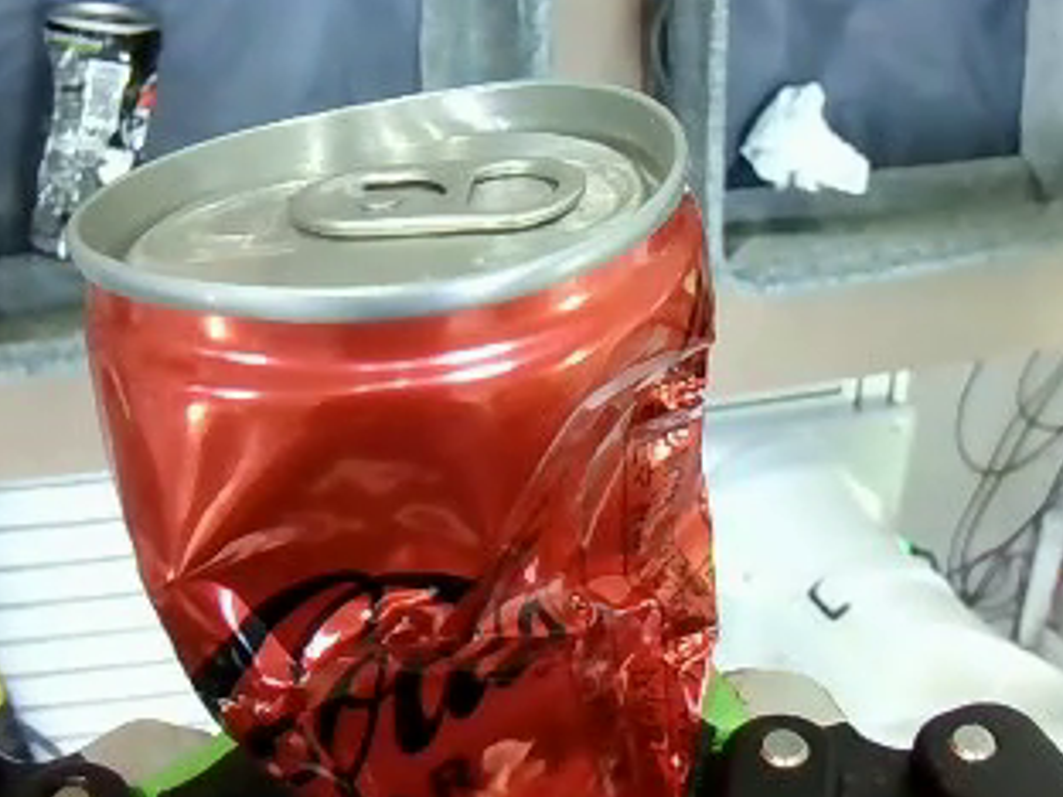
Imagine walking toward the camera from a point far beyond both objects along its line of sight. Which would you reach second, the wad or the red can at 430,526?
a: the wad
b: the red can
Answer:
b
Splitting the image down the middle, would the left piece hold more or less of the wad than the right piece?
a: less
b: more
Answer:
a
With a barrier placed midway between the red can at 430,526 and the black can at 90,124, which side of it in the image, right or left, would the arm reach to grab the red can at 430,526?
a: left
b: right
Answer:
b
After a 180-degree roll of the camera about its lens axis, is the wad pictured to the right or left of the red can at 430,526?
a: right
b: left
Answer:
b
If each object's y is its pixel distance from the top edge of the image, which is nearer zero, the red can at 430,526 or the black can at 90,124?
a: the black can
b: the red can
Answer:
a
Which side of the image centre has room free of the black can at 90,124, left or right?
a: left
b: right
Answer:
b
